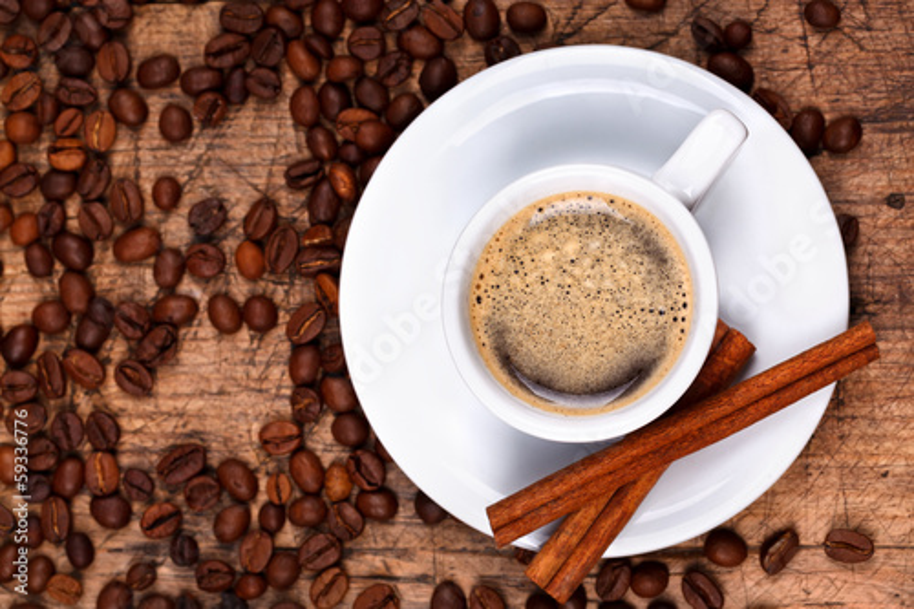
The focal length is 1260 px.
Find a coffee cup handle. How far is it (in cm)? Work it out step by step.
Pixel: (702, 158)
Endpoints: (671, 192), (735, 117)
Span in the image = √((735 − 671)² + (192 − 117)²) = 99 px
Real span ≈ 2.0 cm
Depth = focal length × real span / span in the image = 1260 × 2.0 / 99 = 25.5 cm
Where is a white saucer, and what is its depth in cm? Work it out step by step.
Pixel: (523, 141)
Endpoints: (340, 317), (834, 225)
Span in the image = √((834 − 340)² + (317 − 225)²) = 502 px
Real span ≈ 11.6 cm
Depth = focal length × real span / span in the image = 1260 × 11.6 / 502 = 29.1 cm
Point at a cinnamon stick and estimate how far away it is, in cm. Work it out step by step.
Pixel: (680, 436)
Endpoints: (494, 527), (874, 337)
Span in the image = √((874 − 494)² + (527 − 337)²) = 425 px
Real span ≈ 9.7 cm
Depth = focal length × real span / span in the image = 1260 × 9.7 / 425 = 28.8 cm
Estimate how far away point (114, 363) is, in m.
0.35
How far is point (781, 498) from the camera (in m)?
0.33
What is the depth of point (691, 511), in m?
0.29
